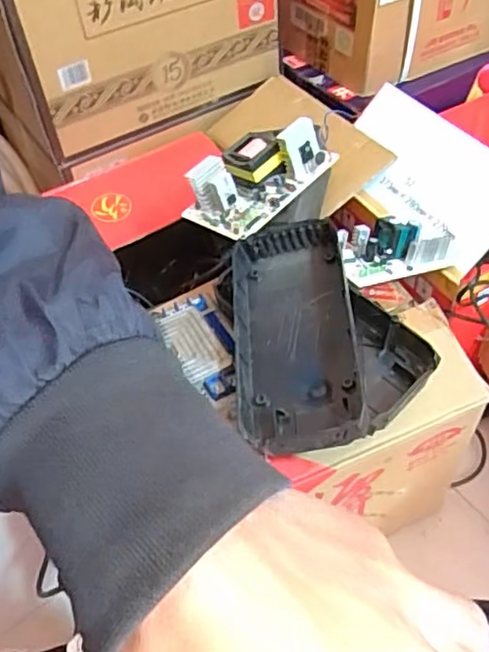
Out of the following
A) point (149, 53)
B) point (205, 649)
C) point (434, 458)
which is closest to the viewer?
point (205, 649)

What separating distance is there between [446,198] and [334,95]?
0.924 ft

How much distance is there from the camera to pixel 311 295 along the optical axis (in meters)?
0.59

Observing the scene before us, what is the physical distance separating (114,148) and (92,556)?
2.533 ft

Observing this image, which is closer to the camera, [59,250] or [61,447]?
[61,447]

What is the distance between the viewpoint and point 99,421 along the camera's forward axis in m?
0.20

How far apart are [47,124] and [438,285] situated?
1.780 ft

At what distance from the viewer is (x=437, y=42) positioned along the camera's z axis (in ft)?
2.89

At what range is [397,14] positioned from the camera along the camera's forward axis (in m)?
0.81

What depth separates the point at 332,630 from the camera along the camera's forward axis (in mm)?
188

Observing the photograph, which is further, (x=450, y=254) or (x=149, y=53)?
(x=149, y=53)

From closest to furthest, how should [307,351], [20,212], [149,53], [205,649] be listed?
1. [205,649]
2. [20,212]
3. [307,351]
4. [149,53]

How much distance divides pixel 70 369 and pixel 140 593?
0.232 feet

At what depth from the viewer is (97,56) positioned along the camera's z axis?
779 mm

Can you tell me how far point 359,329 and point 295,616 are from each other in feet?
1.49

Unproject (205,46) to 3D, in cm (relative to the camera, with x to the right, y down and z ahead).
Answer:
(-5.5, -39.2, 85.4)

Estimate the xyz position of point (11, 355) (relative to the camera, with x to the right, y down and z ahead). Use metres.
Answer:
(-0.073, 0.009, 0.199)

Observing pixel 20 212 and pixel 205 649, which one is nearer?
pixel 205 649

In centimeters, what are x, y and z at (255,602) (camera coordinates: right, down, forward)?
(0.3, 8.0, 18.6)

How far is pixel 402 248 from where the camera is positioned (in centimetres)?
69.2

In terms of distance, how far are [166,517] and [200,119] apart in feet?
2.72

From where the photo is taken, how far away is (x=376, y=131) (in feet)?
2.67

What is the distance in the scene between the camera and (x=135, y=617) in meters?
0.17
